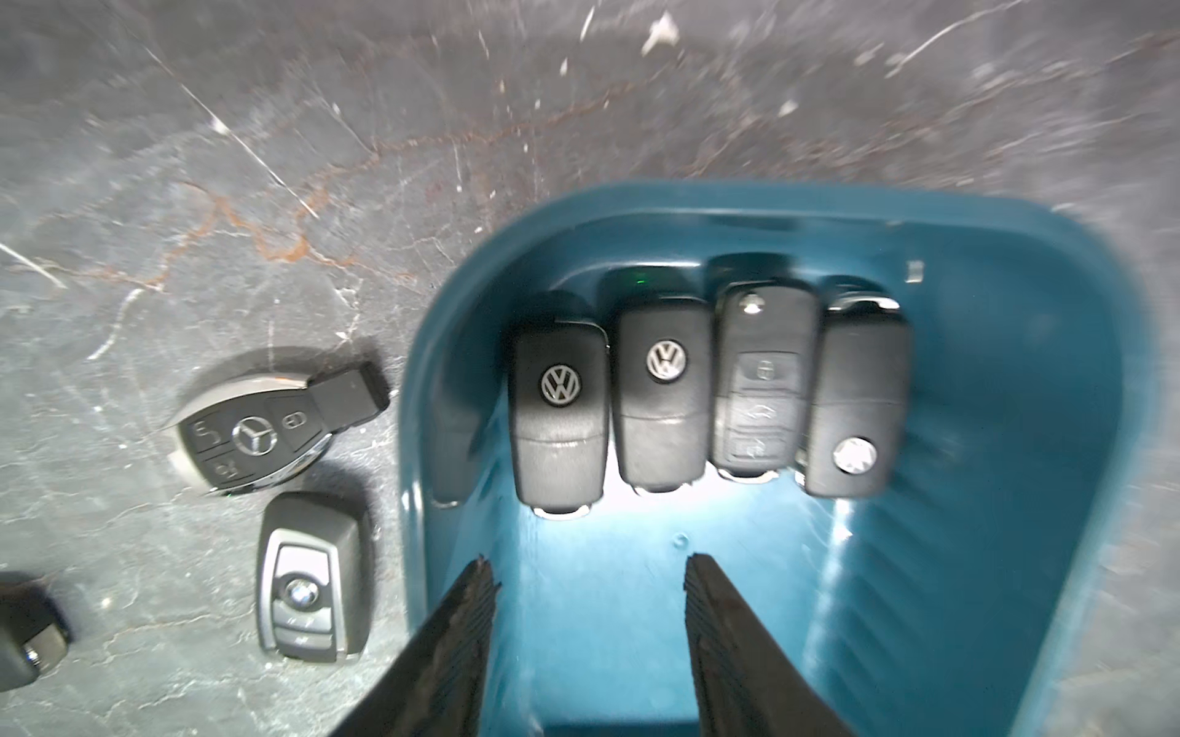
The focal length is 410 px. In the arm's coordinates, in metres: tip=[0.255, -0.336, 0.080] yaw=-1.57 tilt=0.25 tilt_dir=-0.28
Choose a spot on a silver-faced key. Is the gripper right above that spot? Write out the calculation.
Silver-faced key: pixel (313, 578)
Spot straight below the gripper: (579, 479)
Offset right in the picture ≈ -0.095 m
Offset up in the picture ≈ -0.036 m
Picture right, in the arm's axes = (cos(yaw), sin(yaw)) = (cos(-1.57), sin(-1.57)) = (0.001, -1.000)
Picture up, in the arm's axes = (-sin(yaw), cos(yaw)) = (1.000, 0.001)
Move = offset right * picture right + offset up * picture up = -0.095 * (0.001, -1.000) + (-0.036) * (1.000, 0.001) = (-0.036, 0.095) m
Target = tip + move = (0.255, -0.336) + (-0.036, 0.095) = (0.219, -0.241) m
Distance to move = sqrt((-0.036)^2 + 0.095^2) = 0.102 m
Lined up (within 0.02 m)? 0.102 >= 0.02, so no
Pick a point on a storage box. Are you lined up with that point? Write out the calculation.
Storage box: pixel (995, 486)
Spot straight below the gripper: (579, 479)
Offset right in the picture ≈ 0.118 m
Offset up in the picture ≈ 0.008 m
Picture right, in the arm's axes = (cos(yaw), sin(yaw)) = (cos(-1.57), sin(-1.57)) = (0.001, -1.000)
Picture up, in the arm's axes = (-sin(yaw), cos(yaw)) = (1.000, 0.001)
Move = offset right * picture right + offset up * picture up = 0.118 * (0.001, -1.000) + 0.008 * (1.000, 0.001) = (0.008, -0.118) m
Target = tip + move = (0.255, -0.336) + (0.008, -0.118) = (0.263, -0.454) m
Distance to move = sqrt(0.008^2 + (-0.118)^2) = 0.118 m
Lined up (within 0.02 m)? 0.118 >= 0.02, so no
